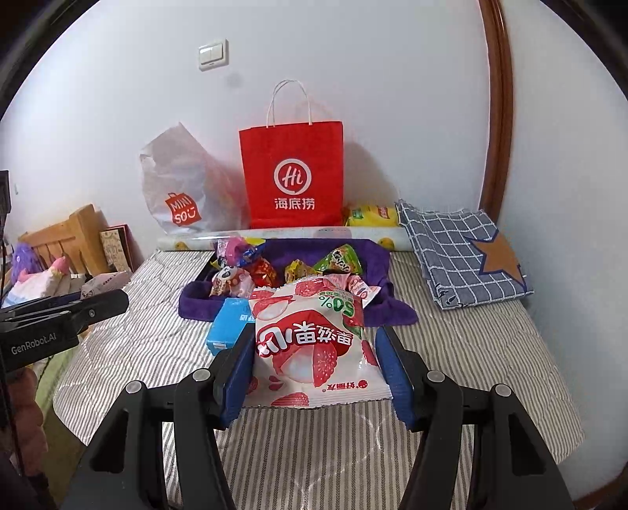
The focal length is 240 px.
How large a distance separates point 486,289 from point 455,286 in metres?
0.070

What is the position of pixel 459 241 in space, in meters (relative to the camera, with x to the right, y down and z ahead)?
(0.323, -0.059, 0.487)

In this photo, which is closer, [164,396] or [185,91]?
[164,396]

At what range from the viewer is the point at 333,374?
0.304 feet

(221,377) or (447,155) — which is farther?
(447,155)

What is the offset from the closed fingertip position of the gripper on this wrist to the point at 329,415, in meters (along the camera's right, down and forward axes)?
(0.011, 0.135, 0.114)

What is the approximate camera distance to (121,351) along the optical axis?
294mm

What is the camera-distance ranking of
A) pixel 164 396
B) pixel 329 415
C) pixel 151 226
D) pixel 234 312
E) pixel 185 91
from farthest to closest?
pixel 151 226 → pixel 185 91 → pixel 234 312 → pixel 329 415 → pixel 164 396

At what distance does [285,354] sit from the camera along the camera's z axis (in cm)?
9.7

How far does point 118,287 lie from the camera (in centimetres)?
13.6

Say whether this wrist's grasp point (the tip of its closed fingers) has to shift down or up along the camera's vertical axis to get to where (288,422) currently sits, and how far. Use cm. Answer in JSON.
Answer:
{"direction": "down", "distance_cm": 14.2}

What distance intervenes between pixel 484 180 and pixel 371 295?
0.581 metres

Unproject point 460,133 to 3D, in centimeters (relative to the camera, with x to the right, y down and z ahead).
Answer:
(39.5, -37.3, 51.3)

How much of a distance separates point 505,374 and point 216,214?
0.660 m

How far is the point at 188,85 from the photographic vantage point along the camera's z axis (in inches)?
17.43

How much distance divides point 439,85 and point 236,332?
716 mm

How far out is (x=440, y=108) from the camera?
0.480 metres

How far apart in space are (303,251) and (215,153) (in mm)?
383

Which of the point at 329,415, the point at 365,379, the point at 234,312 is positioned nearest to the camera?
the point at 365,379

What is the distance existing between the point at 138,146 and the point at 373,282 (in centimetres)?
79.9

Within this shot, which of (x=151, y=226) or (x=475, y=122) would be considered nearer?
(x=475, y=122)

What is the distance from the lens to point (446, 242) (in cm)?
48.6

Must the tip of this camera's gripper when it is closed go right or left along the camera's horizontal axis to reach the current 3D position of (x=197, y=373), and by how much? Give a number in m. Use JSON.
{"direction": "left", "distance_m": 0.044}

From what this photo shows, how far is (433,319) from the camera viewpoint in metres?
0.358

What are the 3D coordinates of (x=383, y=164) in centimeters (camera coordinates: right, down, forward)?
(17.3, -27.5, 58.9)

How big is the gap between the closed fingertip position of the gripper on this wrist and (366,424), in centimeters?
18.3

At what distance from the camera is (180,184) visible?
0.464 metres
